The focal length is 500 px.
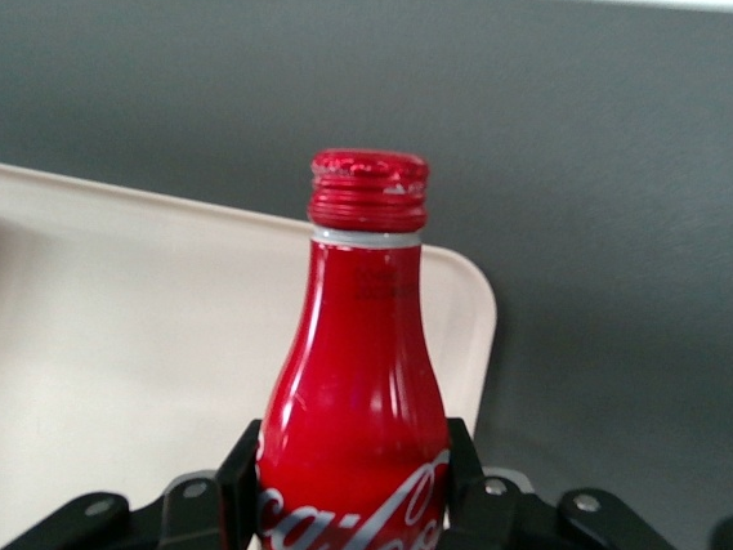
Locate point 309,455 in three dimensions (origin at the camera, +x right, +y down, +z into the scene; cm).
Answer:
(-1.2, 3.9, 10.7)

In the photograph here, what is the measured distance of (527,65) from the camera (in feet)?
0.91

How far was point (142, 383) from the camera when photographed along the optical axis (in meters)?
0.29

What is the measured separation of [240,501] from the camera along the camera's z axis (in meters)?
0.12

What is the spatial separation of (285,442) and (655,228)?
0.23 m

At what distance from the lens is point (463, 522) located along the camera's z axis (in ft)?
0.30

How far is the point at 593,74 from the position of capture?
26.9 cm

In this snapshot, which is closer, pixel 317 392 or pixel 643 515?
pixel 317 392

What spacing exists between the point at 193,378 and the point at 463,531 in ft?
0.77

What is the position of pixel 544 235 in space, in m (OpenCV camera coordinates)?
(0.096, -0.022, 0.265)

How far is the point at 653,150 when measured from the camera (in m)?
0.26

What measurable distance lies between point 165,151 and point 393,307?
0.25 meters

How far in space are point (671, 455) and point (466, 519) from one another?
20.7cm

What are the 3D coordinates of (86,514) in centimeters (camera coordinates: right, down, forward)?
(-5.5, 4.7, 9.9)

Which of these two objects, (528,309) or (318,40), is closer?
(528,309)

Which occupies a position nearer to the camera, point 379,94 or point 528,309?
point 528,309

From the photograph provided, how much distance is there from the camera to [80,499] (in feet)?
0.34

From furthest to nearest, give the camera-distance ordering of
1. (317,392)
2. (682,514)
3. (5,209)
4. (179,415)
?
(5,209) > (179,415) > (682,514) > (317,392)

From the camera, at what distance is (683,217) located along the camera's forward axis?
254 mm

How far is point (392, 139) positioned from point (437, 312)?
0.335 ft

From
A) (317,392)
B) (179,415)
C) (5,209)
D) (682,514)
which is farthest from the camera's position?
(5,209)

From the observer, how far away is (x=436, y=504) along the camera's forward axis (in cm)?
11.5

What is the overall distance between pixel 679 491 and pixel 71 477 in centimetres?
33.3
